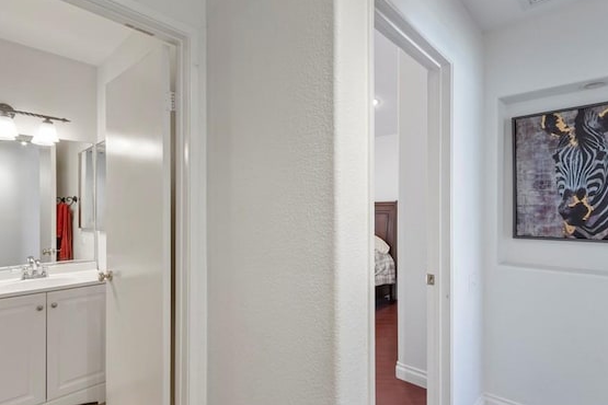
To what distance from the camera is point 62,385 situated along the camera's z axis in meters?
2.11

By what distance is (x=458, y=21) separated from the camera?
74.3 inches

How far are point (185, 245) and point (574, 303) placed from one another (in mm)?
2248

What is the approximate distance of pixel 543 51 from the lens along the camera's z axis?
207 centimetres

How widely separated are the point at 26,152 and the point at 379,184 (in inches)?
185

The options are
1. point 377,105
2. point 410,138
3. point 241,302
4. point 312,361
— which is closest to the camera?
point 312,361

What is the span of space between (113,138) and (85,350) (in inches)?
60.4

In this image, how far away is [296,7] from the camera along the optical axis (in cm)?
109

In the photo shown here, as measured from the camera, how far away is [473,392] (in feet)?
6.76

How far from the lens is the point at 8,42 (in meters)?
2.31

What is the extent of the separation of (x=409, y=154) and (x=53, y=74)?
291 cm

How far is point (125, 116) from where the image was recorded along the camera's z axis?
1.80m

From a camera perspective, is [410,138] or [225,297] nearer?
[225,297]

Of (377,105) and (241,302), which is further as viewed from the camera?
(377,105)

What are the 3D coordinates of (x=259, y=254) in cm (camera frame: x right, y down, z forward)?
(-17, 19, 119)

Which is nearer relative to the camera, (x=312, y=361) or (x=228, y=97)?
(x=312, y=361)

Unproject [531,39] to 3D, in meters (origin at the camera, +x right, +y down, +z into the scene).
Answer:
(1.45, -1.04, 2.11)

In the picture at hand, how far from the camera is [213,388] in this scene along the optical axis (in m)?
1.39

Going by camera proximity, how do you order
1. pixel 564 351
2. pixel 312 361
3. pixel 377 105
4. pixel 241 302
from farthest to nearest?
pixel 377 105 > pixel 564 351 > pixel 241 302 > pixel 312 361

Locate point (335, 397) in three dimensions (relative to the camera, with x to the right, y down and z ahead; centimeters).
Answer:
(9, 58, 94)

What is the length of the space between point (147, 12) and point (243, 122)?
57 cm

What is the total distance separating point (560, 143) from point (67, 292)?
338 centimetres

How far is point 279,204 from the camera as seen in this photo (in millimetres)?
1119
